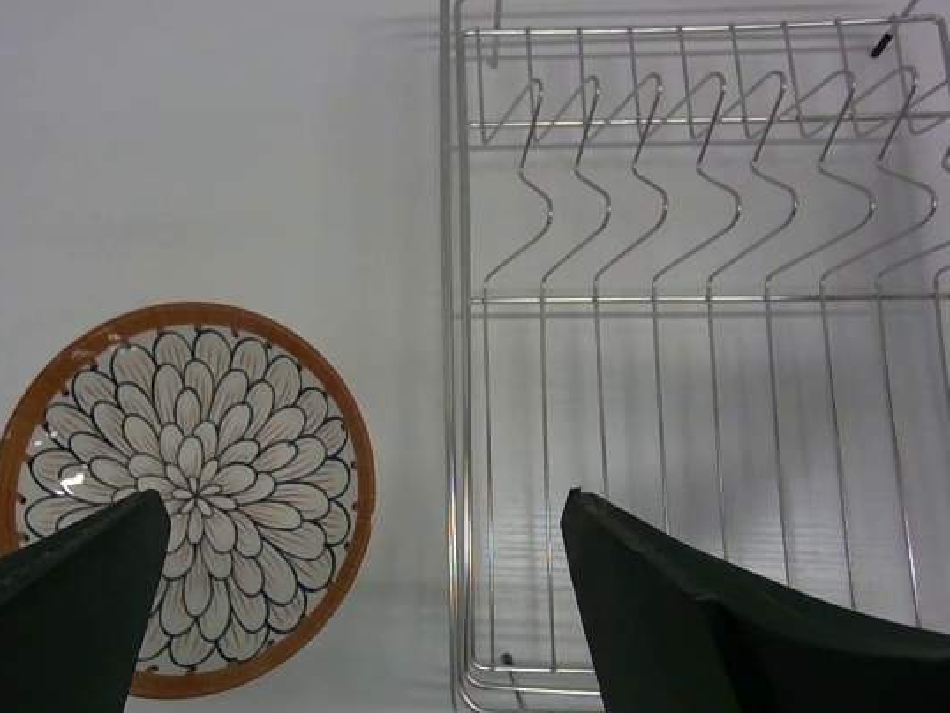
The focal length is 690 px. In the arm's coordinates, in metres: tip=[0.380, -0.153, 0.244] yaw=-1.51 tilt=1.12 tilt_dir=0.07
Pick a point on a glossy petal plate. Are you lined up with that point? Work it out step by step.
Glossy petal plate: pixel (202, 405)
Where the gripper would land if lowered straight down: (388, 563)
Offset right in the image ~ -0.104 m
Offset up in the image ~ 0.088 m
Image right, in the arm's axes = (cos(yaw), sin(yaw)) = (cos(-1.51), sin(-1.51)) = (0.061, -0.998)
Image up, in the arm's axes = (-sin(yaw), cos(yaw)) = (0.998, 0.061)
Move = offset right * image right + offset up * image up = -0.104 * (0.061, -0.998) + 0.088 * (0.998, 0.061) = (0.081, 0.109) m
Target = tip + move = (0.380, -0.153) + (0.081, 0.109) = (0.461, -0.044) m
Distance to move = sqrt(0.081**2 + 0.109**2) = 0.136 m
Lined up (within 0.02 m)? 0.136 >= 0.02, so no
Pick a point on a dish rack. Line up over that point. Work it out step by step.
Dish rack: pixel (696, 258)
Where the gripper would land if lowered straight down: (388, 563)
Offset right in the image ~ 0.182 m
Offset up in the image ~ 0.170 m
Image right, in the arm's axes = (cos(yaw), sin(yaw)) = (cos(-1.51), sin(-1.51)) = (0.061, -0.998)
Image up, in the arm's axes = (-sin(yaw), cos(yaw)) = (0.998, 0.061)
Move = offset right * image right + offset up * image up = 0.182 * (0.061, -0.998) + 0.170 * (0.998, 0.061) = (0.181, -0.171) m
Target = tip + move = (0.380, -0.153) + (0.181, -0.171) = (0.561, -0.324) m
Distance to move = sqrt(0.181**2 + (-0.171)**2) = 0.249 m
Lined up already (within 0.02 m)? 0.249 >= 0.02, so no
